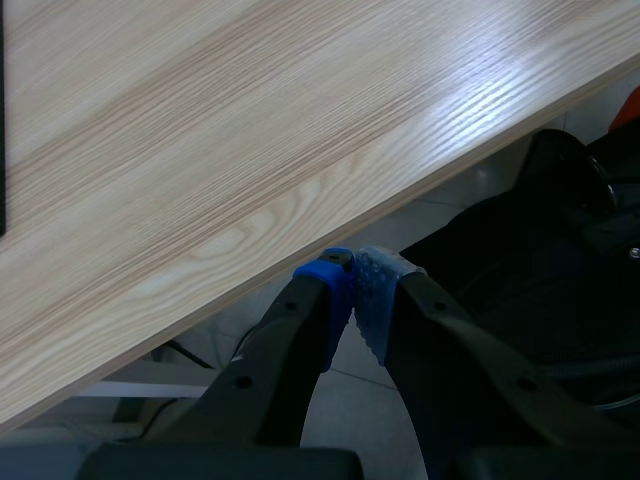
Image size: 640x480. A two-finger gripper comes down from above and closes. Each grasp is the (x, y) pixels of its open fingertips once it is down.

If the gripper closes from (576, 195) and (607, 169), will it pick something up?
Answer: Yes

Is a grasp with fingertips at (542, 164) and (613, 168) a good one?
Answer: Yes

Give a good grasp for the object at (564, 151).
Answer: [[559, 183], [589, 146]]

